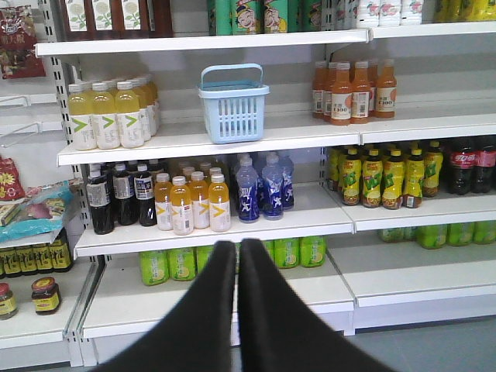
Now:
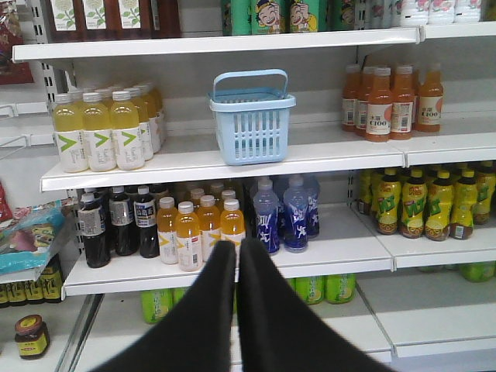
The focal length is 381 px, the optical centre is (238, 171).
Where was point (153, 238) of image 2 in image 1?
[150, 209]
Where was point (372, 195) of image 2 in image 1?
[339, 173]
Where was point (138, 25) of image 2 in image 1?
[138, 27]
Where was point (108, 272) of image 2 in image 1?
[112, 237]
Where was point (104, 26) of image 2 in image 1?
[110, 28]
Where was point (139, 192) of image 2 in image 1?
[139, 169]
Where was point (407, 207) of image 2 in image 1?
[366, 181]
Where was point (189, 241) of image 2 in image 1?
[182, 209]
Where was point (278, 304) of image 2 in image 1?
on the gripper
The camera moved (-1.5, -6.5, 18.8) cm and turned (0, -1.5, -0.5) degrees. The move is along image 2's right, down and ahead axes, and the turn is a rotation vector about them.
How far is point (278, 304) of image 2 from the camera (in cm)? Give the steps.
In image 1: it moves with the camera, so can't triangulate
Depth ≈ 8.0 cm
